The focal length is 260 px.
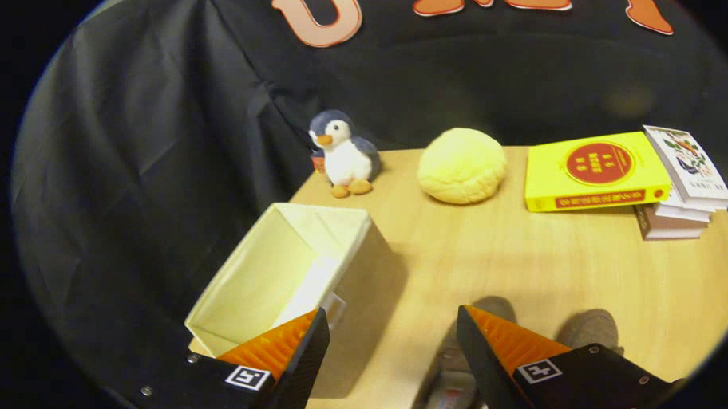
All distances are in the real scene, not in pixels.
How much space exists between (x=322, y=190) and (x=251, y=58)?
2.341ft

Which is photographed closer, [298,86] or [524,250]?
[524,250]

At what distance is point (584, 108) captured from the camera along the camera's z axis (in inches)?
15.72

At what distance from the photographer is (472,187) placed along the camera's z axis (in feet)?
1.354

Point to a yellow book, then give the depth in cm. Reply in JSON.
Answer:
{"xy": [594, 171], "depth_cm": 30.6}

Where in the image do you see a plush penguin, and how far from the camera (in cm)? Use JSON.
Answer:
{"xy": [345, 154], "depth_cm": 57.6}

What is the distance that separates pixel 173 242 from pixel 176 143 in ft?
1.216

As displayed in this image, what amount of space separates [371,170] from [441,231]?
249 mm

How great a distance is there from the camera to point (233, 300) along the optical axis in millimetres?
348

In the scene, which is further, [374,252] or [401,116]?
[401,116]

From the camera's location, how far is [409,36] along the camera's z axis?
0.512 meters

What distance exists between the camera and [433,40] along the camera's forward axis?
48.9 centimetres

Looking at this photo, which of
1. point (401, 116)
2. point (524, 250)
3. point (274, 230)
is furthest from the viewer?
point (401, 116)

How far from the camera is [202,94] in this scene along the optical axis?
747 millimetres

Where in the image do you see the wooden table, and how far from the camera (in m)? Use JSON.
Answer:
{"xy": [510, 267], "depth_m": 0.334}

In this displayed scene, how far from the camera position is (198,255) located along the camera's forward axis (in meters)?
0.765

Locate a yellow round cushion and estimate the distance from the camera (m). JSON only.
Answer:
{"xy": [462, 165], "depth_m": 0.407}

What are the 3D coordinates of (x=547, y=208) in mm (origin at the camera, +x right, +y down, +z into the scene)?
(306, 7, 361)

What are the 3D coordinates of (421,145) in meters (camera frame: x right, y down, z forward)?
(0.178, -0.213, 0.786)

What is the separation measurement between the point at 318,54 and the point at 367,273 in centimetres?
77.0

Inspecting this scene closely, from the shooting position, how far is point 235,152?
2.922 ft

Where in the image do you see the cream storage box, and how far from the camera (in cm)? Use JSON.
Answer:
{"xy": [286, 270], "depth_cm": 43.0}
